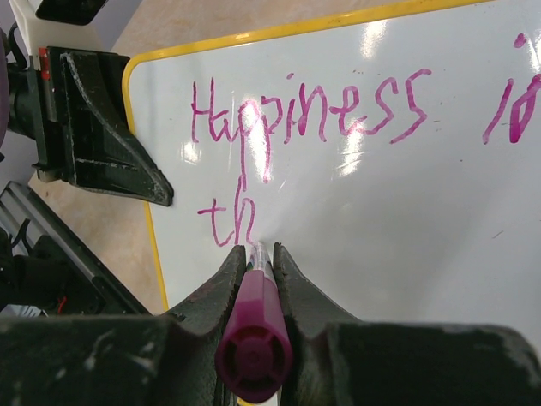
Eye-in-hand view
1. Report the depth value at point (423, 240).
167mm
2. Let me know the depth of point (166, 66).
222mm
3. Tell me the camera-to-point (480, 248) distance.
154mm
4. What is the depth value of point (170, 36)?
557mm
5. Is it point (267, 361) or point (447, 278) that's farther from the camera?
Point (447, 278)
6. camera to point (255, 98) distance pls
195mm
